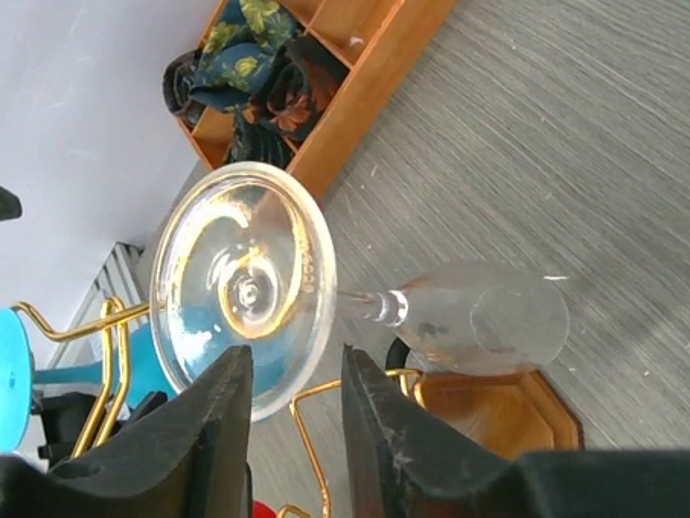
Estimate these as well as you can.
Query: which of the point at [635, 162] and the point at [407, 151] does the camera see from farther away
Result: the point at [407, 151]
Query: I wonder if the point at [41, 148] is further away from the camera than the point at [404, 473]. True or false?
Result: true
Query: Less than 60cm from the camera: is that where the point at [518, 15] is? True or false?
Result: true
